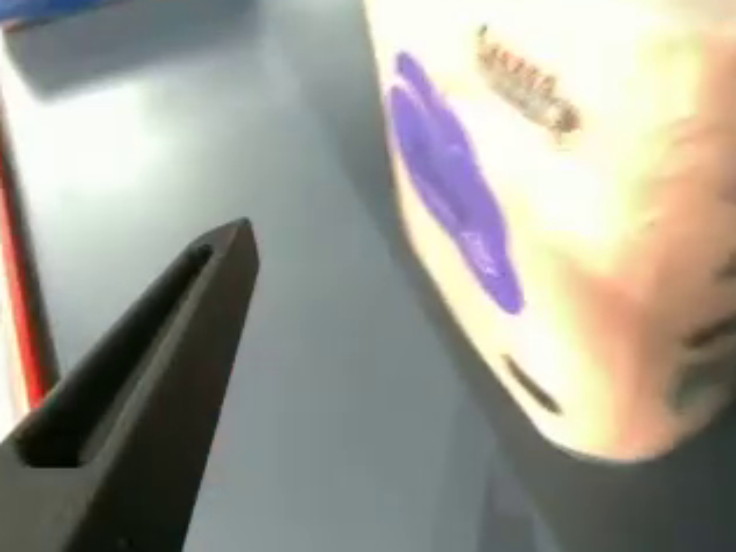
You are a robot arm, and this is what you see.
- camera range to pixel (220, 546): 0.263 m
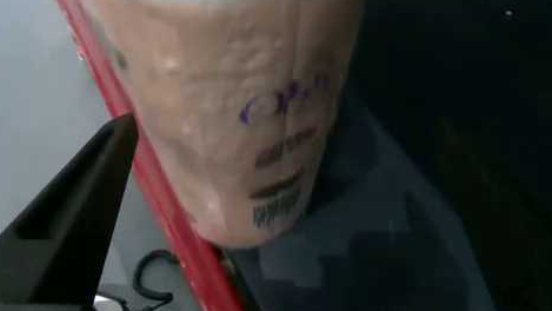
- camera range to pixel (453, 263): 0.231 m
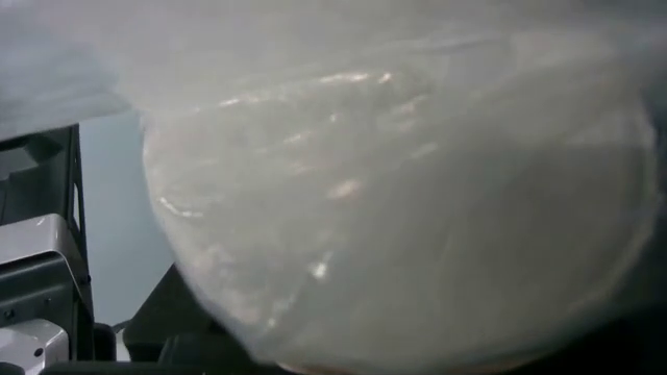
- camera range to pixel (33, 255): 0.354 m
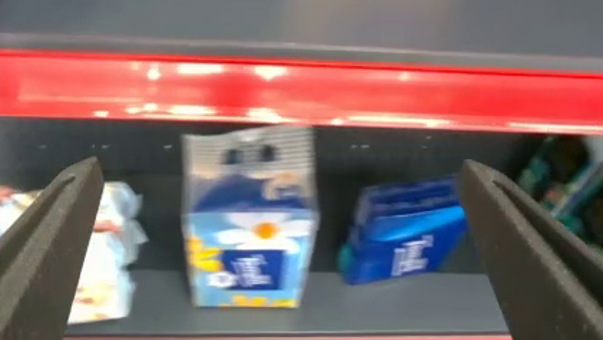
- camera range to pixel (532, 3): 0.381 m
